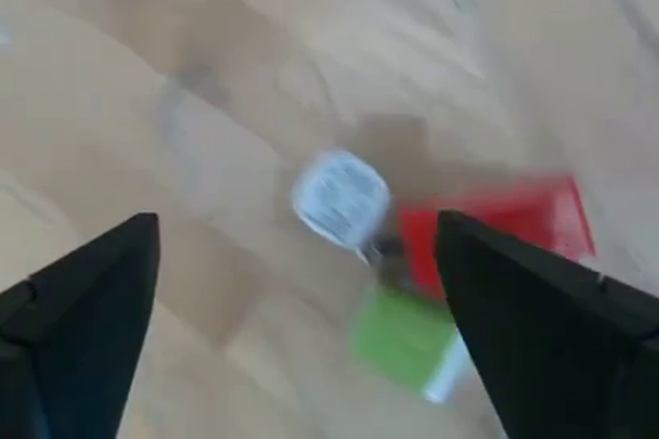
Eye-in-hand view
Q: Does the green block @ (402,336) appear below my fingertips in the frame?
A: yes
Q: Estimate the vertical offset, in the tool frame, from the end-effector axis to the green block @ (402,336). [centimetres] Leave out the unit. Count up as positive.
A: -7.2
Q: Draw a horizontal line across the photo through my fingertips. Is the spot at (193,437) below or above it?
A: below
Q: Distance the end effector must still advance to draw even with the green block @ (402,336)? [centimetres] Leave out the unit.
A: 5.3
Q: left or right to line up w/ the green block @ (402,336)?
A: right
